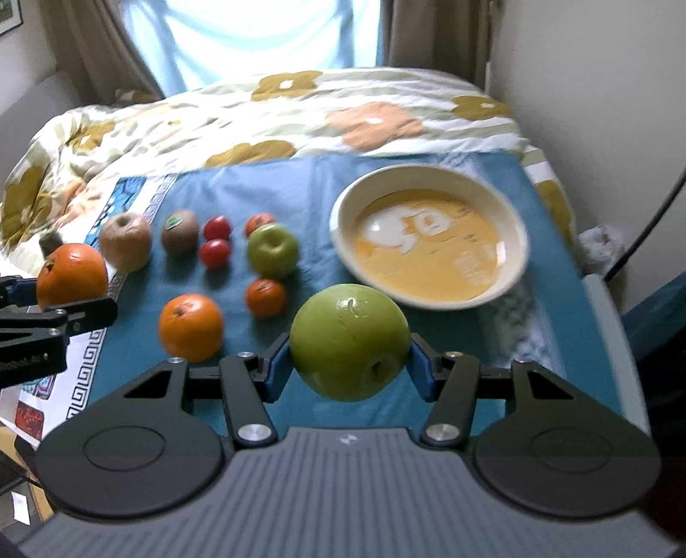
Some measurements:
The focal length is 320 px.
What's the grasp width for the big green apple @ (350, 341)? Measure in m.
about 0.046m
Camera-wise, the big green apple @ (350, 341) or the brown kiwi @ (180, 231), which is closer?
the big green apple
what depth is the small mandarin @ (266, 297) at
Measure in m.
about 0.267m
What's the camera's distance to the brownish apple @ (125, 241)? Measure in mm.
about 286mm
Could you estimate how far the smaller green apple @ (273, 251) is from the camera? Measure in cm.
about 28.0cm
